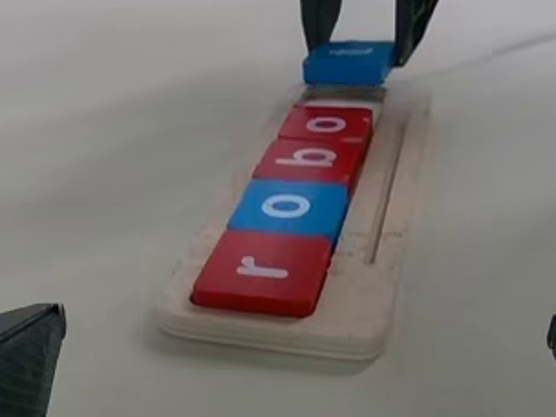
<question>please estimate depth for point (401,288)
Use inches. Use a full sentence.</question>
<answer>Point (401,288) lies at roughly 8.4 inches from the camera.</answer>
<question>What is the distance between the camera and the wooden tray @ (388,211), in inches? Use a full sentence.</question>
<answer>The range from the camera to the wooden tray @ (388,211) is 9.4 inches.</answer>
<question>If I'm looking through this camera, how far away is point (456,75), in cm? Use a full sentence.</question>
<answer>In camera coordinates, point (456,75) has a depth of 34.0 centimeters.</answer>
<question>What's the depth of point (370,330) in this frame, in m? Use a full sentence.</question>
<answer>The depth of point (370,330) is 0.188 meters.</answer>
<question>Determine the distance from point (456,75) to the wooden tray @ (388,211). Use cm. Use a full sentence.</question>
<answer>A string stretched from point (456,75) to the wooden tray @ (388,211) would measure 12.6 centimeters.</answer>
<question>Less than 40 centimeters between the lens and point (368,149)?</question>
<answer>Yes.</answer>
